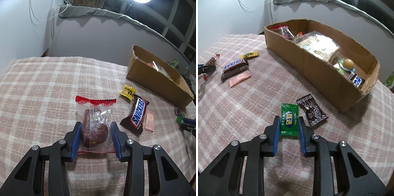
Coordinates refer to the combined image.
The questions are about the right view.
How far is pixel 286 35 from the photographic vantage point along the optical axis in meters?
0.192

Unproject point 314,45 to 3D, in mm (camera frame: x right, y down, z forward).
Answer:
(40, -107, 168)

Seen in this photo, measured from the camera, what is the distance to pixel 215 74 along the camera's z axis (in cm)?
16.8

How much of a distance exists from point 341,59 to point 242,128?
0.255 meters

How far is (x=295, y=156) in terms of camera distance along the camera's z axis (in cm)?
10.6

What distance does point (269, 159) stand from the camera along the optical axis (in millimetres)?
101

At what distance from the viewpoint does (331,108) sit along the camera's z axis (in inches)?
5.80

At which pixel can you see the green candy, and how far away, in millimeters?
[289,112], 121 millimeters

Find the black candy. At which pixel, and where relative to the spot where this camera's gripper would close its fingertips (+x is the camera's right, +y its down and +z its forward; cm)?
(312, 112), offset (3.4, -1.2, 0.2)

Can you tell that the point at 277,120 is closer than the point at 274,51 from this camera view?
Yes

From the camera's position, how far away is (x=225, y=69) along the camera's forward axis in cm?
15.2

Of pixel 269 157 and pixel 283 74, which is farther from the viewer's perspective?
pixel 283 74

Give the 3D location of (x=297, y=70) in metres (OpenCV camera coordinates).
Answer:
(0.004, -0.054, 0.176)

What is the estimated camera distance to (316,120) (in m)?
0.129

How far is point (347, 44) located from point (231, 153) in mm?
304

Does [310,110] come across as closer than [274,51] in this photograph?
Yes

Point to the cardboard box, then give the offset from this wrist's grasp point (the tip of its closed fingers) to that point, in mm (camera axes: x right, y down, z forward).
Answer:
(317, 72), offset (43, -70, 2)

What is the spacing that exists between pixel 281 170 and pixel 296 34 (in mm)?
339

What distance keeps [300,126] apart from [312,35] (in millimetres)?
193

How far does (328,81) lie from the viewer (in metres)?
0.123
